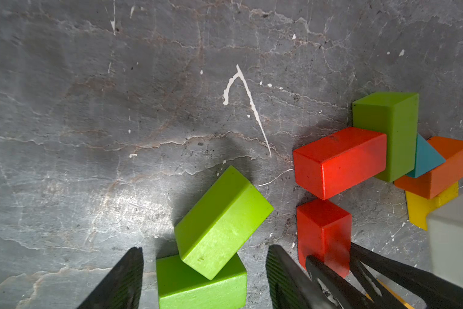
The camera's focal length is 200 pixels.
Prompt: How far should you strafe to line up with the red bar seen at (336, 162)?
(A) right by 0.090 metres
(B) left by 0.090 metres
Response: A

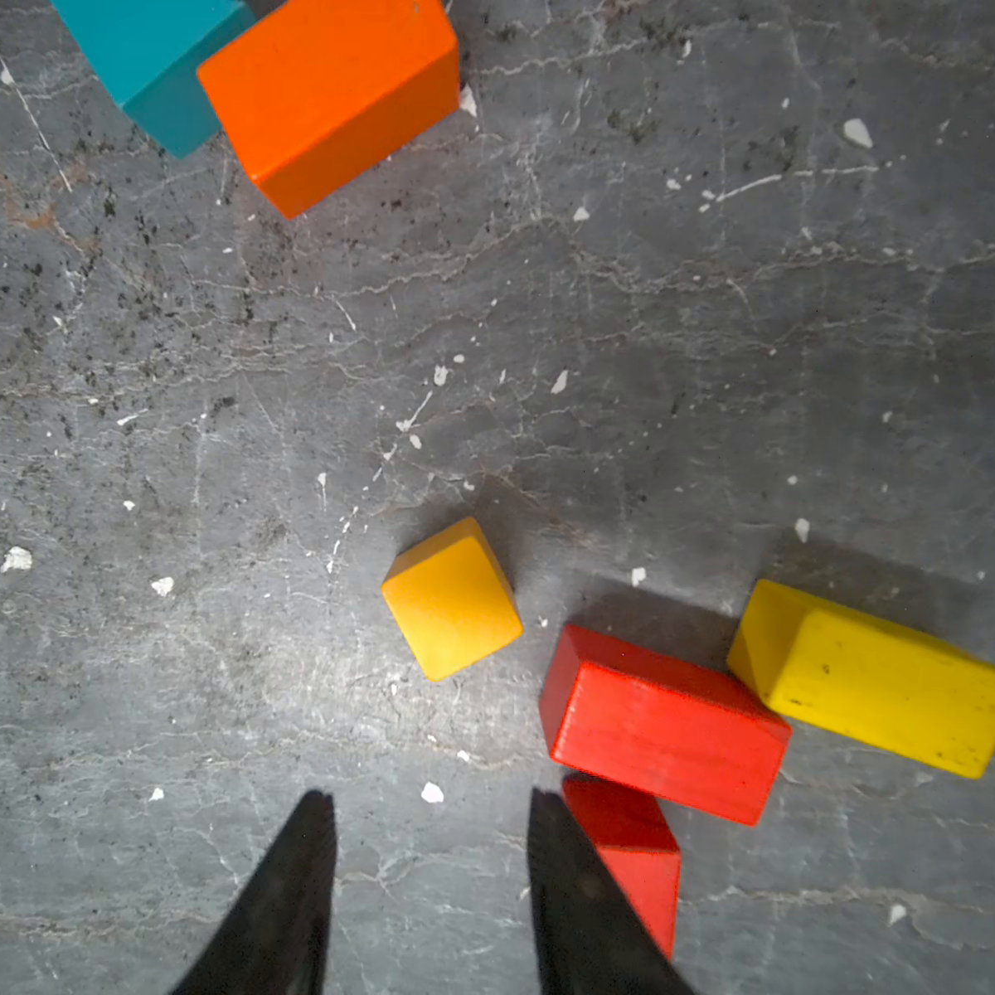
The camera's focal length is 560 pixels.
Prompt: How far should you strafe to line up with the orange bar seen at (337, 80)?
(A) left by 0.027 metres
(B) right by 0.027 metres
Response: A

